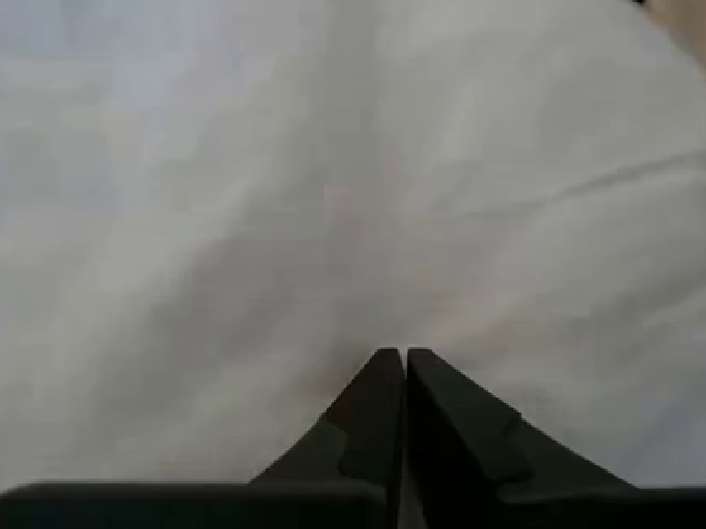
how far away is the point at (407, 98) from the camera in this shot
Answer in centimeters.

It's roughly 15.1 centimeters from the lens.

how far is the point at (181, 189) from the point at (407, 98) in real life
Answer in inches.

Straight line: 2.6 inches.

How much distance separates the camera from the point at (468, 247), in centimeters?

It's about 13.5 centimeters away.

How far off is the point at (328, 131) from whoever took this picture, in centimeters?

It's roughly 14.2 centimeters from the lens.

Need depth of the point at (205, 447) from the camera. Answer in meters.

Approximately 0.112 meters.

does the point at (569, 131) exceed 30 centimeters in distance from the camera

No

